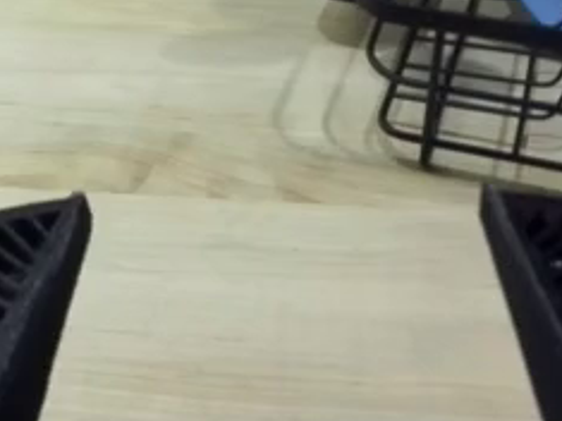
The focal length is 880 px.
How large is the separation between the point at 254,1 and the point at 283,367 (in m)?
0.264

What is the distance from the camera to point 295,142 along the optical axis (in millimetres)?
437

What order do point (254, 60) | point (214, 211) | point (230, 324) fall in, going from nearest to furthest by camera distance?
point (230, 324) → point (214, 211) → point (254, 60)

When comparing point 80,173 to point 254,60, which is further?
point 254,60

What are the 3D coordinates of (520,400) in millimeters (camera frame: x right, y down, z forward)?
(89, 70, 336)

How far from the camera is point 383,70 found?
449 mm

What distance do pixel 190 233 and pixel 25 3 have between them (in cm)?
22.2

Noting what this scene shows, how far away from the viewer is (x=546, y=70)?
479 mm

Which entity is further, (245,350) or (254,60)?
(254,60)

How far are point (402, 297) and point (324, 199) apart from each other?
65 mm

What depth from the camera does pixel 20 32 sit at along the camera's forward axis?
504mm

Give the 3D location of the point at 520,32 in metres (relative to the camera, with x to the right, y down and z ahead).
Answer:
(0.094, -0.070, 0.338)

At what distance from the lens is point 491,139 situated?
1.439 feet

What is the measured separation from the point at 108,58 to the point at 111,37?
2.2 cm

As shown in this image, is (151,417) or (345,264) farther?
(345,264)

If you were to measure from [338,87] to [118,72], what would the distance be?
12.1cm

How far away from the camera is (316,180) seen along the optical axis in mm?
418

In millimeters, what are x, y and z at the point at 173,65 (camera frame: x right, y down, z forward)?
(-60, -81, 482)

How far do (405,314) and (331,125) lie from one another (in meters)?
0.122

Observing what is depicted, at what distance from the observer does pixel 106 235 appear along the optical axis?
0.392 m

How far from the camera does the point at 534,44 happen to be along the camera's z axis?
0.341 metres

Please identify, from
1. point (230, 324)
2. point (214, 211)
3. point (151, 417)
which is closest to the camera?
point (151, 417)

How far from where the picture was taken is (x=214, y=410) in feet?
1.088
